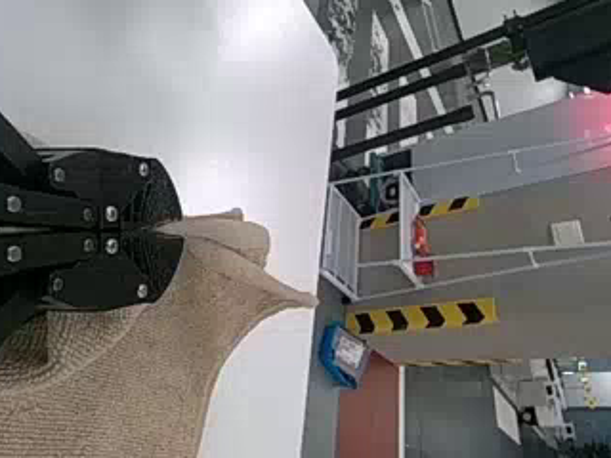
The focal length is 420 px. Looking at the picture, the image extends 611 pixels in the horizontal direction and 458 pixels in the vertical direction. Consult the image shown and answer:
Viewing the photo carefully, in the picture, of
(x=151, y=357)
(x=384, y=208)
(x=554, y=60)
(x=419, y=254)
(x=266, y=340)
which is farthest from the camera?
(x=384, y=208)

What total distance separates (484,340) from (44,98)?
2325 millimetres

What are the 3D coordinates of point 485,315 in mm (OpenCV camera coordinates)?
(858, 413, 1929)

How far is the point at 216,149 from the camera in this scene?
42.5 cm

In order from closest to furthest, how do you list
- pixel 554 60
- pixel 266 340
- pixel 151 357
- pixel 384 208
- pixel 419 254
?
1. pixel 151 357
2. pixel 266 340
3. pixel 554 60
4. pixel 419 254
5. pixel 384 208

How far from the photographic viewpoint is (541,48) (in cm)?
164.3

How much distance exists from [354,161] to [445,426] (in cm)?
253.7

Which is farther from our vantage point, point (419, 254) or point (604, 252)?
point (419, 254)

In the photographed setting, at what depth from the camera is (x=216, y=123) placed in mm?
433

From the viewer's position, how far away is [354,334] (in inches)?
83.41

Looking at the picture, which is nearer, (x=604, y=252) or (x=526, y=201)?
(x=604, y=252)

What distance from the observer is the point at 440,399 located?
3.632 metres

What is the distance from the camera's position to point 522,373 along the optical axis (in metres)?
6.547

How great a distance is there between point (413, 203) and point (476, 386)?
3693 millimetres

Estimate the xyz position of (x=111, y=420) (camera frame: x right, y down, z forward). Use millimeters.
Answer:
(-119, 118, 259)

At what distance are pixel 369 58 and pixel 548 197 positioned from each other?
6.723 ft

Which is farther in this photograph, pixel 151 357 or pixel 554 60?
pixel 554 60

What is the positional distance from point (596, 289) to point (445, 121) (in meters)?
1.000

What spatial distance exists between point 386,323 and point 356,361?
27.6cm

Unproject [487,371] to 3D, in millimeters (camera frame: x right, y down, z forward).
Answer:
(2560, 1997, 5690)

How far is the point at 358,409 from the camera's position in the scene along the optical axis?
2.408 meters

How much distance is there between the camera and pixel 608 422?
388.73 inches

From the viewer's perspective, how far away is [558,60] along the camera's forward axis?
1638mm
